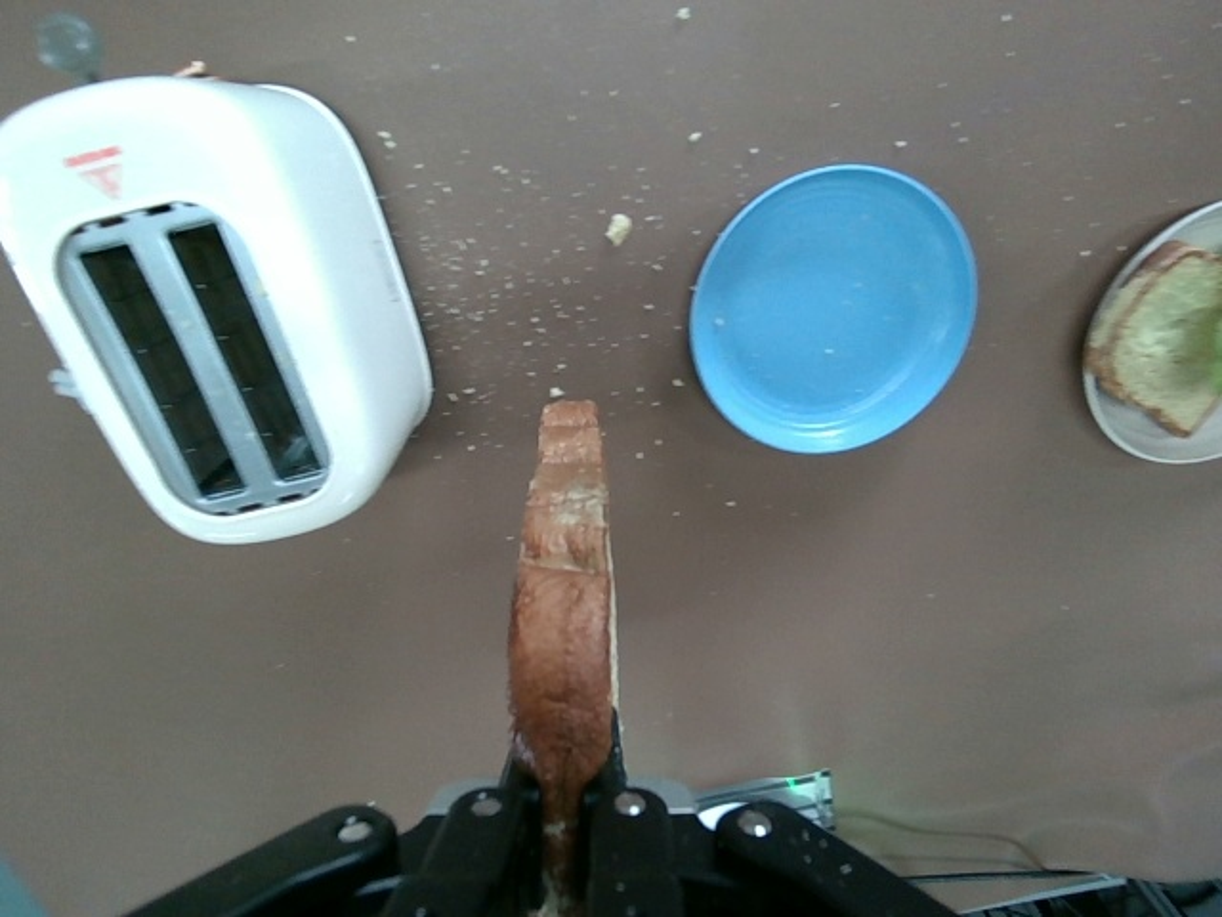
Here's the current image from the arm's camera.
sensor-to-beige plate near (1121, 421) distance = 562 mm
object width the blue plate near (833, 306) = 196 mm
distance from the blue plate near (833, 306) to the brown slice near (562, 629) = 444 mm
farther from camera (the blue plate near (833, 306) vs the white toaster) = the blue plate
